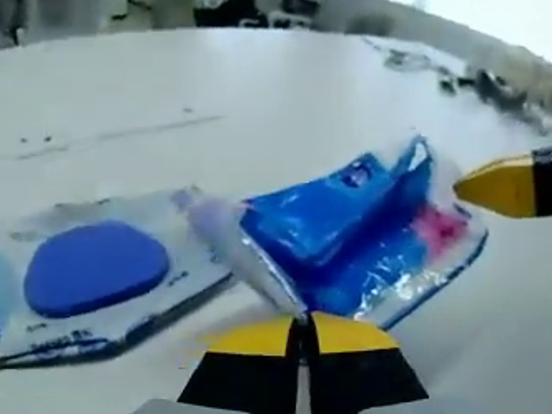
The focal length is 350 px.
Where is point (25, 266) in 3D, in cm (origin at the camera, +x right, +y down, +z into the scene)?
(-18.0, 4.8, 20.5)

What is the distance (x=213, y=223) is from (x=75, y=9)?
7.046 feet

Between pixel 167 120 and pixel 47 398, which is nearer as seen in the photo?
pixel 47 398

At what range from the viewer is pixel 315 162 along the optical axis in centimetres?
41.8

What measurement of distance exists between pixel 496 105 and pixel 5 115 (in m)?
1.16

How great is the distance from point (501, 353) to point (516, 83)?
128.7 cm

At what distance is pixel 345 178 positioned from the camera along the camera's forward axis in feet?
0.55

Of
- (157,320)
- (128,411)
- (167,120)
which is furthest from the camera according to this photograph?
(167,120)

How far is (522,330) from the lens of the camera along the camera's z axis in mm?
242

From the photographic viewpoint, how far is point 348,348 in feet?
0.29

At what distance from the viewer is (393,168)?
170mm

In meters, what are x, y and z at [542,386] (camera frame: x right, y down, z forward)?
(0.207, 0.152, 0.194)

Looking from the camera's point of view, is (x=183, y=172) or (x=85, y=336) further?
(x=183, y=172)

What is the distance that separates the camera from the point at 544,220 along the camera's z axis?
15.54 inches

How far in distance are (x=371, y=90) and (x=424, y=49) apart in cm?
97.8

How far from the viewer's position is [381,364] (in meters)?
0.08

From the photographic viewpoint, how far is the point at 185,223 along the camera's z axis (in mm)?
275

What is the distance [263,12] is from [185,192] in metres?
2.58

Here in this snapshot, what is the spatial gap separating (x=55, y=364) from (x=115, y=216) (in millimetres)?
132

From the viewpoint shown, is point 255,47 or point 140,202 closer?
point 140,202

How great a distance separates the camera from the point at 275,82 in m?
0.64

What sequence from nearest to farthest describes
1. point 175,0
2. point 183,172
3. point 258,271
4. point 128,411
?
point 258,271, point 128,411, point 183,172, point 175,0

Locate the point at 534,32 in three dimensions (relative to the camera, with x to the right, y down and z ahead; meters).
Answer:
(1.537, -0.989, 1.481)
